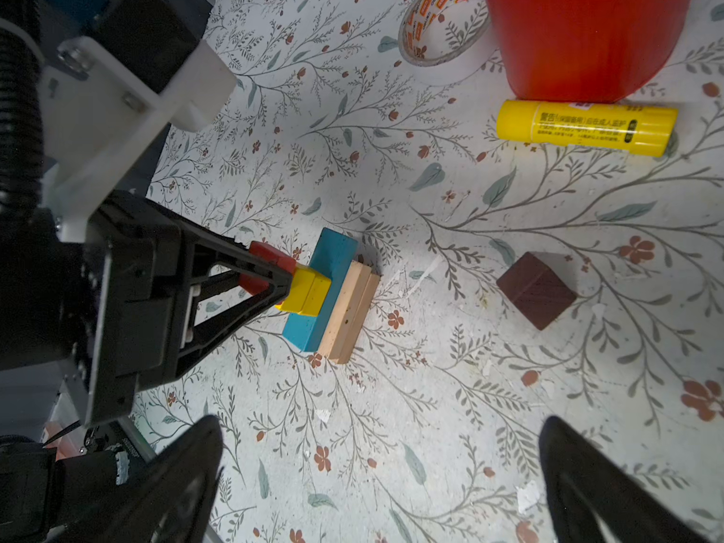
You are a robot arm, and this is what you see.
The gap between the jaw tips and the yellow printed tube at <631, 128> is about 20.3 cm.
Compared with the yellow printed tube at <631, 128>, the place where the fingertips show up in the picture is lower.
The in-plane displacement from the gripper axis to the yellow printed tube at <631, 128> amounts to 14.4 cm to the right and 6.4 cm up.
